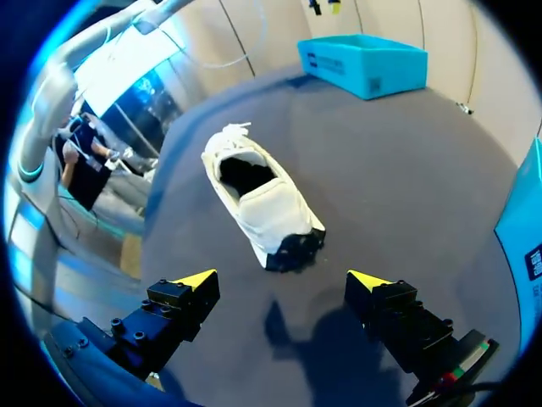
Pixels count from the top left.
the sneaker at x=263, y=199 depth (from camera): 13 centimeters
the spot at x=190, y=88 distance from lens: 139 centimeters
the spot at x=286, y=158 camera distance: 31 centimeters
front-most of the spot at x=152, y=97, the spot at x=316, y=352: the spot at x=316, y=352
